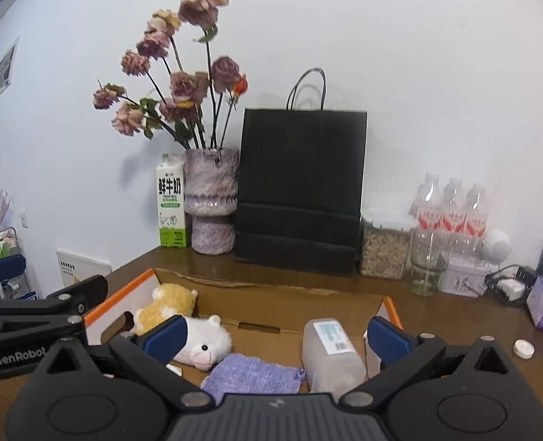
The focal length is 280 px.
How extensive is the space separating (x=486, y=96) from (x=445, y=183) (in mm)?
257

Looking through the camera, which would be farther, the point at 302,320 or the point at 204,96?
the point at 204,96

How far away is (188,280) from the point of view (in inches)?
14.80

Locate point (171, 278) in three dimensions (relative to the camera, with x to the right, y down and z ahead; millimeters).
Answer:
(-145, 81, 378)

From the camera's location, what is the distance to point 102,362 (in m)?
0.069

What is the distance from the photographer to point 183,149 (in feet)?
2.383

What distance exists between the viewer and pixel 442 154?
0.539 m

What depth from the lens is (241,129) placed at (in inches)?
26.01

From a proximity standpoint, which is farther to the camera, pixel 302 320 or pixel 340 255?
pixel 340 255

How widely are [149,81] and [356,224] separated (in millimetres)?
710

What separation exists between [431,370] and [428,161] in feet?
1.986

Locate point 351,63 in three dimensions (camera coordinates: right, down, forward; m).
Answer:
(0.180, -0.369, 0.552)

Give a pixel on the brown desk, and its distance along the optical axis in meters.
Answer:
(465,319), 0.377 meters

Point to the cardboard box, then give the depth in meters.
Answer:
(388, 307), 0.300 meters

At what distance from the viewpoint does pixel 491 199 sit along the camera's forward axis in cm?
51.8

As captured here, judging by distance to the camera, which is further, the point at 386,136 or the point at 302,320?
the point at 386,136

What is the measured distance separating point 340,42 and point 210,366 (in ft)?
2.243

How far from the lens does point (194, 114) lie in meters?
0.509

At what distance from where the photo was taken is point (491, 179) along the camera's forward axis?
0.508 meters
